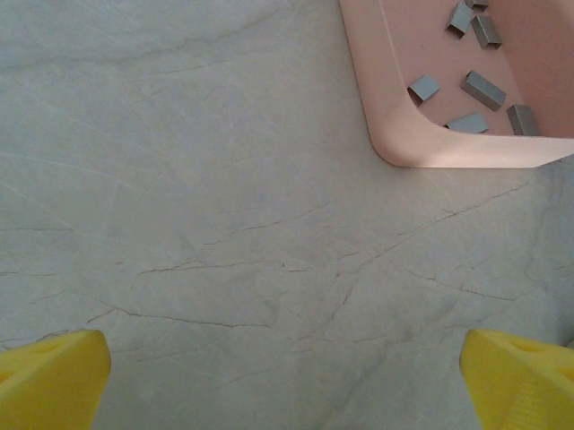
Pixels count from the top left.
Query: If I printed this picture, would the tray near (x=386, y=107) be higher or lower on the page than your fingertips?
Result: higher
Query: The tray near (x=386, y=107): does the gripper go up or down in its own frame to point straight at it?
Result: up
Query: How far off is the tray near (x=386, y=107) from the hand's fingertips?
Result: roughly 12.0 centimeters
